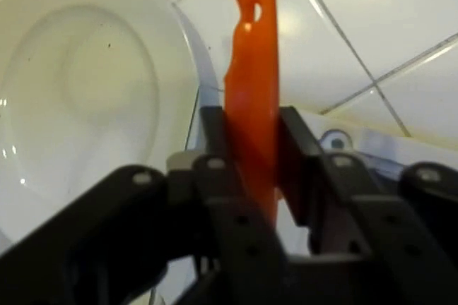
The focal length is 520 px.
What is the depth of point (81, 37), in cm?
37.1
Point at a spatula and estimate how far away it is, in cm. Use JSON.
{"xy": [256, 68], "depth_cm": 15.8}
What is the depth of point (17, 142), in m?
0.393
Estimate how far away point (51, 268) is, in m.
0.092
